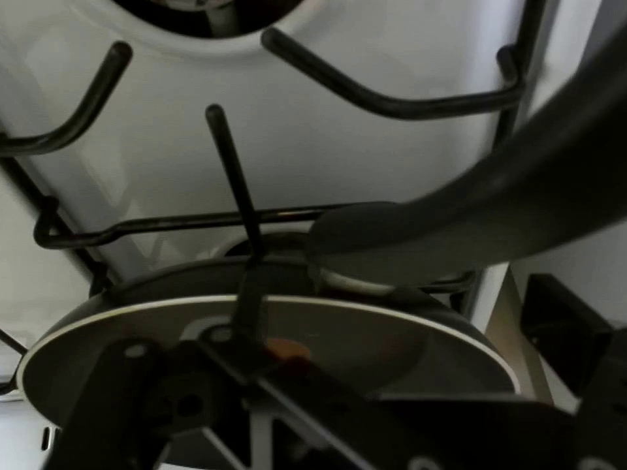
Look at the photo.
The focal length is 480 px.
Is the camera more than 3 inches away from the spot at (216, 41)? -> yes
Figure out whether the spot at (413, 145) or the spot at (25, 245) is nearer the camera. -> Of the spot at (25, 245) and the spot at (413, 145), the lower depth value goes to the spot at (413, 145).
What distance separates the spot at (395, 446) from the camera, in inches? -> The spot at (395, 446) lies at roughly 2.9 inches from the camera.
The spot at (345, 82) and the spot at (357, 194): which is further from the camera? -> For the spot at (345, 82) versus the spot at (357, 194), the deeper object is the spot at (357, 194).
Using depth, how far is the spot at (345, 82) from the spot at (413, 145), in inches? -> The 3D distance between the spot at (345, 82) and the spot at (413, 145) comes to 3.2 inches.
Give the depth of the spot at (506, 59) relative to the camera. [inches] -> Measured from the camera, the spot at (506, 59) is 7.1 inches away.
